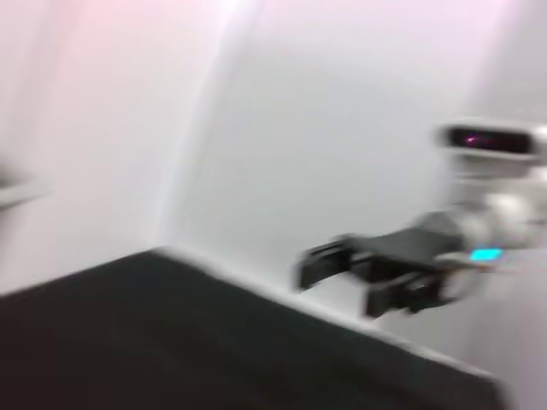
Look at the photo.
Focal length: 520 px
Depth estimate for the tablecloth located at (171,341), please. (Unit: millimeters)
615mm
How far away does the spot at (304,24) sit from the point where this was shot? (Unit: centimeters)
82.4cm
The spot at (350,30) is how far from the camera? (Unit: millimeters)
807mm
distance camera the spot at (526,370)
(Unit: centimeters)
82.5cm
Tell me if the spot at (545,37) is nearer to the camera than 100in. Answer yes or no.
yes
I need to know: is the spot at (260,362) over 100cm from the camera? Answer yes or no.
no
